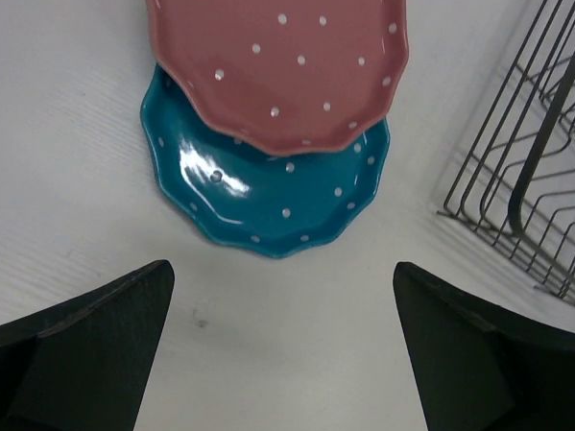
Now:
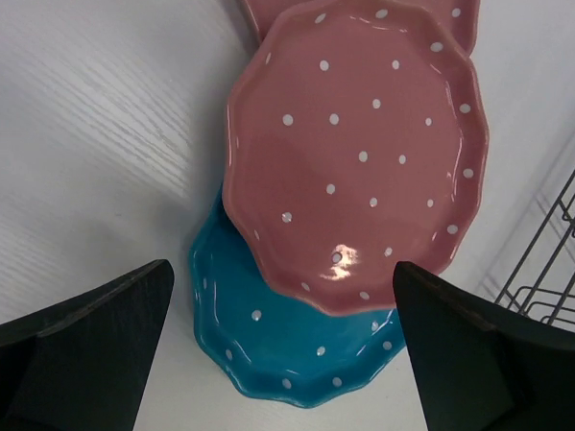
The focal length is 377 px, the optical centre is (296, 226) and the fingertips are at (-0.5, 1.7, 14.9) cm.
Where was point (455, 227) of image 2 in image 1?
[389, 77]
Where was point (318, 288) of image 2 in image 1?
[265, 136]
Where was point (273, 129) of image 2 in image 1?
out of view
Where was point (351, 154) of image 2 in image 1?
[270, 16]
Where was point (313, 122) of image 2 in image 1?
out of view
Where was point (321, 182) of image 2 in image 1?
[246, 43]
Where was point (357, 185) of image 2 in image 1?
[282, 45]
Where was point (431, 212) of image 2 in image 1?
[364, 69]
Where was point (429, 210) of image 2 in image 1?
[362, 67]
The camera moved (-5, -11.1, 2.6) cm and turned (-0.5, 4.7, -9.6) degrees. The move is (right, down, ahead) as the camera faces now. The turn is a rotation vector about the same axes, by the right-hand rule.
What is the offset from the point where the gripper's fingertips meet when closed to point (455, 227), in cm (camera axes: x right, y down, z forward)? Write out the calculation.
Same point in image 1: (389, 77)
Lens distortion: small
Without the rotation = (389, 77) rotated by (0.5, -4.7, 9.6) degrees = (380, 91)
Shift in y = 91 − 227 = -136 px
Pixels from centre = 91 − 226 = -135 px
Depth = (focal length × move down − pixels from centre × move ahead) ÷ shift = (377 × (-11.1) − (-135) × 2.6) ÷ (-136) = (-4184.7 − (-351)) ÷ (-136) = -3833.7 ÷ (-136) = 28.2 cm
Right of the camera = (x − centre x) × depth ÷ focal length = (455 − 296) × 28.2 ÷ 377 = 11.9 cm
Down from the camera = (y − centre y) × depth ÷ focal length = (227 − 226) × 28.2 ÷ 377 = 0.1 cm
Offset = (right, down, depth) − fingertips = (11.9, 0.1, 28.2) − (-0.5, 1.7, 14.9) = (12.4, -1.6, 13.3) cm
Between the fingers? no
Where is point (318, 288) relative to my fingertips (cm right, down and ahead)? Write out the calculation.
Same point in image 1: (265, 136)
Lens distortion: small
Without the rotation = (265, 136) rotated by (0.5, -4.7, 9.6) degrees = (250, 125)
Shift in y = 125 − 288 = -163 px
Pixels from centre = 125 − 226 = -101 px
Depth = (focal length × move down − pixels from centre × move ahead) ÷ shift = (377 × (-11.1) − (-101) × 2.6) ÷ (-163) = (-4184.7 − (-262.6)) ÷ (-163) = -3922.1 ÷ (-163) = 24.1 cm
Right of the camera = (x − centre x) × depth ÷ focal length = (318 − 296) × 24.1 ÷ 377 = 1.4 cm
Down from the camera = (y − centre y) × depth ÷ focal length = (288 − 226) × 24.1 ÷ 377 = 4.0 cm
Offset = (right, down, depth) − fingertips = (1.4, 4.0, 24.1) − (-0.5, 1.7, 14.9) = (1.9, 2.3, 9.2) cm
Between the fingers? no
